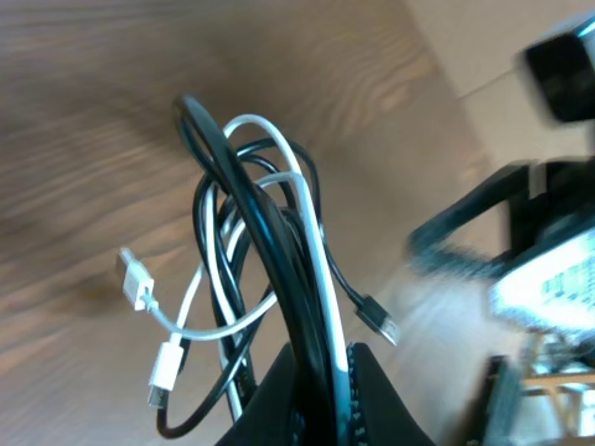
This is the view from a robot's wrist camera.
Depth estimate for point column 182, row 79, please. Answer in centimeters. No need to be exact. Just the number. 38
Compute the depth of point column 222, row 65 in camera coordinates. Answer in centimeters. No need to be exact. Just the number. 41
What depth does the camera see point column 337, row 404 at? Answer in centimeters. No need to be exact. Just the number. 8
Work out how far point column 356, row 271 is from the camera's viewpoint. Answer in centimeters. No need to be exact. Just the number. 45
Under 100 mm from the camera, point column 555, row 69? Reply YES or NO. NO
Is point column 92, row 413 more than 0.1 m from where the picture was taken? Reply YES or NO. YES
